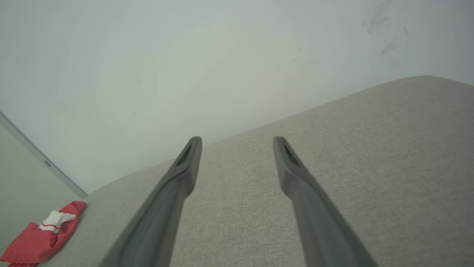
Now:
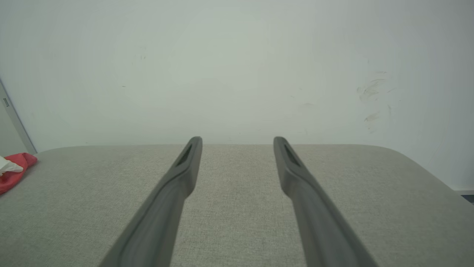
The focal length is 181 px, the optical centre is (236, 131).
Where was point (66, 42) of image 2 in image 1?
[70, 93]
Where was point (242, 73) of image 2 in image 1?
[233, 56]
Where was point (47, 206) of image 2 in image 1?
[103, 242]
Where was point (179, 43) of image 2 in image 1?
[163, 52]
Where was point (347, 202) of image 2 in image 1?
[382, 152]
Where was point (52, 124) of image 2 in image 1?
[90, 168]
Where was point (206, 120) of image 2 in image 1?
[217, 116]
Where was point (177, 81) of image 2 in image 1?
[176, 89]
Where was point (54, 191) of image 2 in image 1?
[104, 226]
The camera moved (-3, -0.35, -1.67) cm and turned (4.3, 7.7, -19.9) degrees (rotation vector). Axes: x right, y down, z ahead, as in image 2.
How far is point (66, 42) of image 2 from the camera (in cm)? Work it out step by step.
In image 1: (70, 93)
Lens distortion: too large to triangulate
Estimated depth ≈ 61.1 cm
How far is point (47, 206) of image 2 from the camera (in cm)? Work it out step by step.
In image 1: (103, 242)
Lens distortion: too large to triangulate
Estimated depth ≈ 30.5 cm
